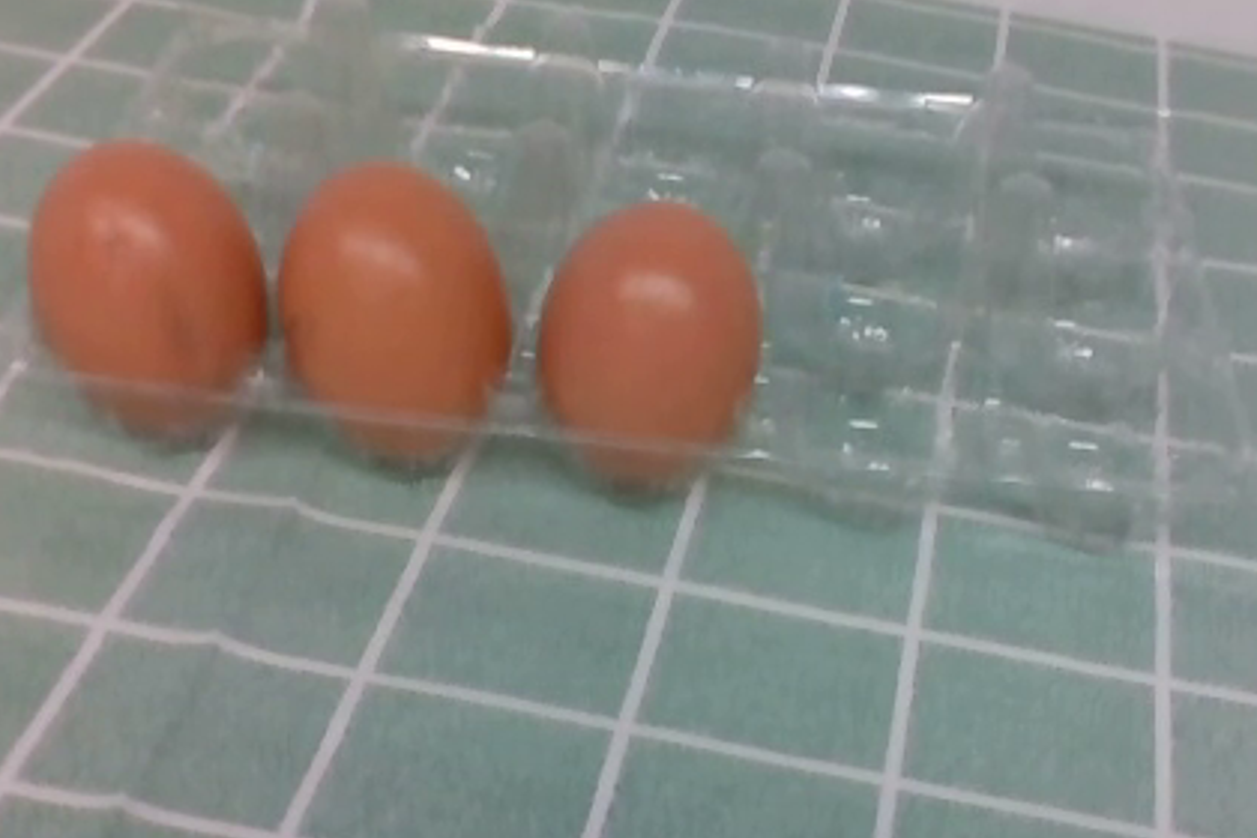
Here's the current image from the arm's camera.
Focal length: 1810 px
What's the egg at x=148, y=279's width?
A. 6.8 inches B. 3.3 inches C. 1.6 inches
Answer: C.
